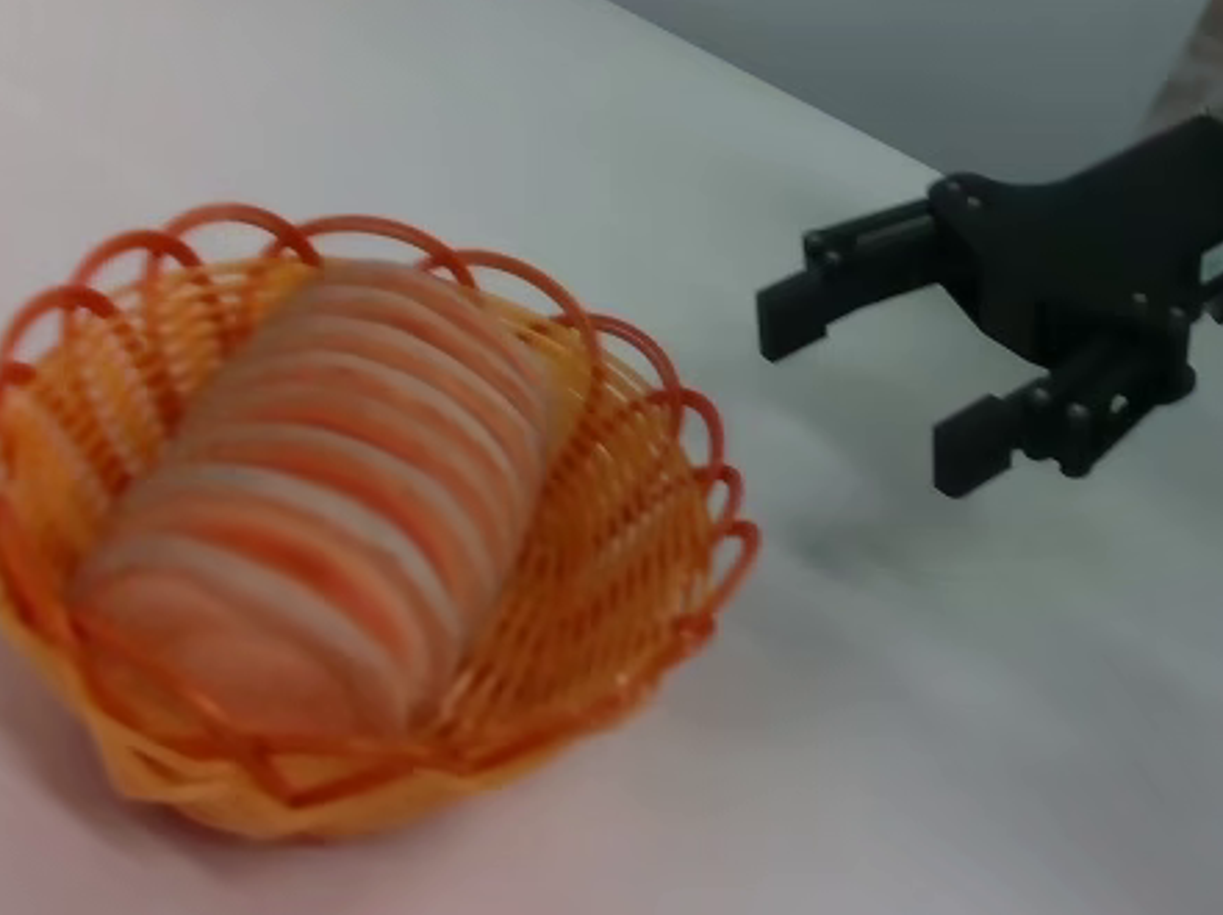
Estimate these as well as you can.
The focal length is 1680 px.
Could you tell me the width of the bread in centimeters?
6.3
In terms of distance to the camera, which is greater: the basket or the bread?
basket
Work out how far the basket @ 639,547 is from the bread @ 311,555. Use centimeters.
10.0
